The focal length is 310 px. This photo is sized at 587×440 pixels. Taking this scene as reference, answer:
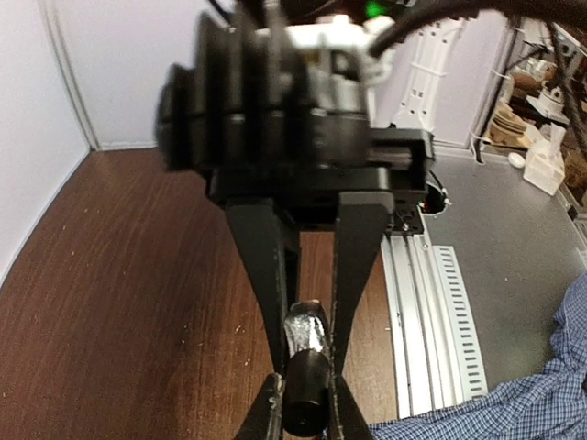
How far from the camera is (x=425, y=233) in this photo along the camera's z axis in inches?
19.66

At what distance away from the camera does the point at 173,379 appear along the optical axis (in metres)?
0.34

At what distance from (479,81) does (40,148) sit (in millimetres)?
1015

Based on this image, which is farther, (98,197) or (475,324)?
(98,197)

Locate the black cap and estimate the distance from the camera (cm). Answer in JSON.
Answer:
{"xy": [304, 399], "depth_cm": 7.5}

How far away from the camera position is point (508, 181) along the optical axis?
60.8 centimetres

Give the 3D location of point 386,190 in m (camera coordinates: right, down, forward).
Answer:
(0.030, -0.014, 0.108)

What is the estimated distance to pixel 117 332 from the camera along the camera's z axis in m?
0.37

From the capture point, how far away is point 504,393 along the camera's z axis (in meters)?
0.30

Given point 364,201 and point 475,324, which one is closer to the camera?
point 364,201

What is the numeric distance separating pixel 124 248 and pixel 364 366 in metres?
0.42

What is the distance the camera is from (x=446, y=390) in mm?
325

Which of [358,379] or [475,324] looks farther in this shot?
[475,324]

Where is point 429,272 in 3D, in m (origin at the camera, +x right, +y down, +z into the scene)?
(0.197, 0.067, 0.446)

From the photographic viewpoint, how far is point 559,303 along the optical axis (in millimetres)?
396

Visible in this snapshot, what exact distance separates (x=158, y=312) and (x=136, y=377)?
0.10 m

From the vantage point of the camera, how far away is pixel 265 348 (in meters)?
0.37

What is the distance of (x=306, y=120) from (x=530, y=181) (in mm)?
808
